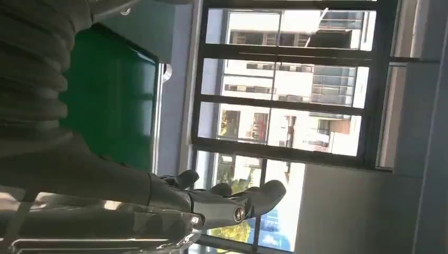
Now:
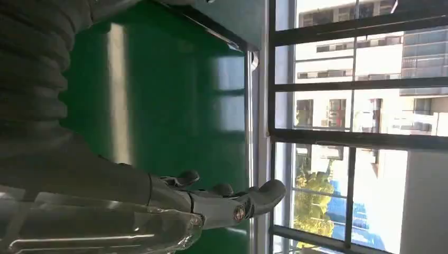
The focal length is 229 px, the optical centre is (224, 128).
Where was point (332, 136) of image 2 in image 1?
[252, 147]
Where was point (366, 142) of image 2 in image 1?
[280, 154]
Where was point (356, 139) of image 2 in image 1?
[272, 151]
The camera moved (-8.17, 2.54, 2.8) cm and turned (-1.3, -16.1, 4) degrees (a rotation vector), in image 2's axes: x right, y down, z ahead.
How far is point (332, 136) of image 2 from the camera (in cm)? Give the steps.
Same point in image 1: (252, 147)
Lens distortion: small
Corrected for the turn = (252, 147) rotated by (1.3, 16.1, -4) degrees = (323, 139)
Shift in x = 323 − 332 = -9 px, too small to triangulate
Depth ≈ 225.4 cm
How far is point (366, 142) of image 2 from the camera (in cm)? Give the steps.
Same point in image 1: (280, 154)
Lens distortion: small
Corrected for the turn = (280, 154) rotated by (1.3, 16.1, -4) degrees = (357, 145)
Shift in x = 357 − 366 = -9 px, too small to triangulate
Depth ≈ 209.6 cm
